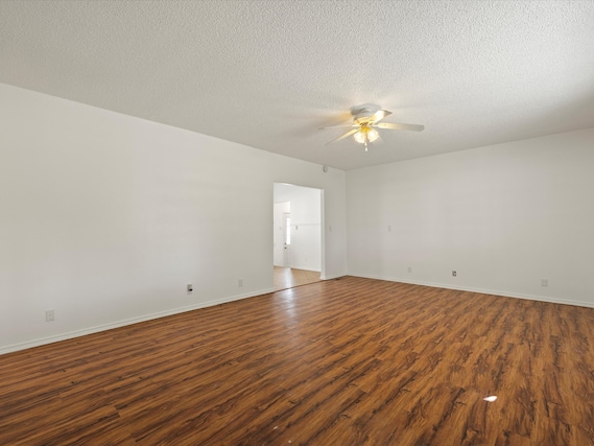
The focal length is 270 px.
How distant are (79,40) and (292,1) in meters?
1.68

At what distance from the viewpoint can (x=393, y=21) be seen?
6.51 feet

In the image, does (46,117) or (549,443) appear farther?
(46,117)

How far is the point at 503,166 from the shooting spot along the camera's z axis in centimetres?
512

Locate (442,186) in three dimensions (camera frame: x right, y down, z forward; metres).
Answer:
(2.94, -0.75, 5.79)

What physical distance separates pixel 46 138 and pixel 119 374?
8.55ft

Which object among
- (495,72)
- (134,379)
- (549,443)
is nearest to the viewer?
(549,443)

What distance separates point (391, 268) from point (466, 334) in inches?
129

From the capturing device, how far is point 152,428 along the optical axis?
1609mm

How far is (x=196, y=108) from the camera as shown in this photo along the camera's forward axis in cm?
332

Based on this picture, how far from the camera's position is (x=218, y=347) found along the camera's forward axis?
9.13 feet

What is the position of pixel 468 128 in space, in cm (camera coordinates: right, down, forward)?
(256, -142, 429)

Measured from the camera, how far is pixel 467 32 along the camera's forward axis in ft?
6.97

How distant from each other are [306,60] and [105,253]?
3.13 metres

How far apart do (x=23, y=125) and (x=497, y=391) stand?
4.93 metres

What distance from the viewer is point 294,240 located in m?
8.95

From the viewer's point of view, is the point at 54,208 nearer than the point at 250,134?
Yes

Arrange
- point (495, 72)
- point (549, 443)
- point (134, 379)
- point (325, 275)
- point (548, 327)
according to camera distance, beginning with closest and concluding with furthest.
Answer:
point (549, 443) → point (134, 379) → point (495, 72) → point (548, 327) → point (325, 275)

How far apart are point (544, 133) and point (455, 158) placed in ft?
4.28

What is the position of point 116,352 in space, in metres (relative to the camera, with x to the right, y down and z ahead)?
(-1.80, 1.28, 2.62)

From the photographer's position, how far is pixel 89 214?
10.2ft

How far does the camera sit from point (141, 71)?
2501mm
